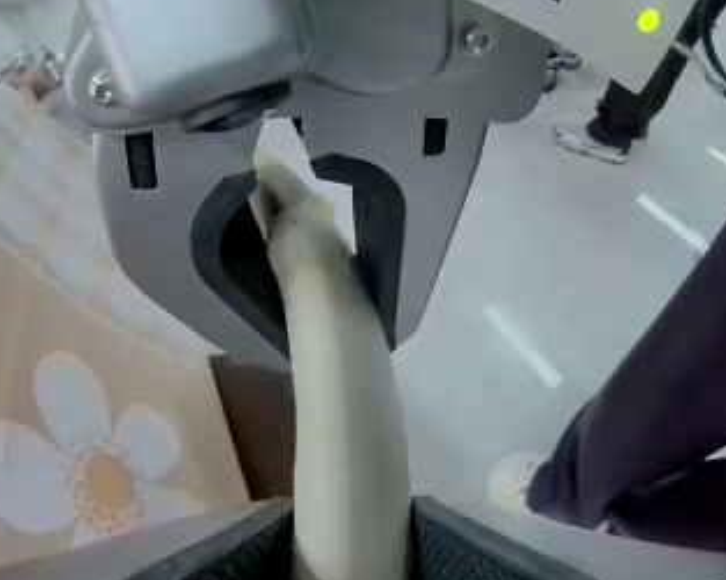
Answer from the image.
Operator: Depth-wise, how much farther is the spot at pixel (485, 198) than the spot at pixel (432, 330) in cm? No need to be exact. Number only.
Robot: 26
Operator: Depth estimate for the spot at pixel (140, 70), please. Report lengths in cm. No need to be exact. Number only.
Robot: 4
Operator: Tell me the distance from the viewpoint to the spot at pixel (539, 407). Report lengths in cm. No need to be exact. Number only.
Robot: 72
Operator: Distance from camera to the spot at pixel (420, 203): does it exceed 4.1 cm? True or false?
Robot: true
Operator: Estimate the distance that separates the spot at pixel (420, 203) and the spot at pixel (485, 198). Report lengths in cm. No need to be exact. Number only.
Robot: 113
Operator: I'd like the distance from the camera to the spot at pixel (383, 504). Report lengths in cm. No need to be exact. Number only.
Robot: 8
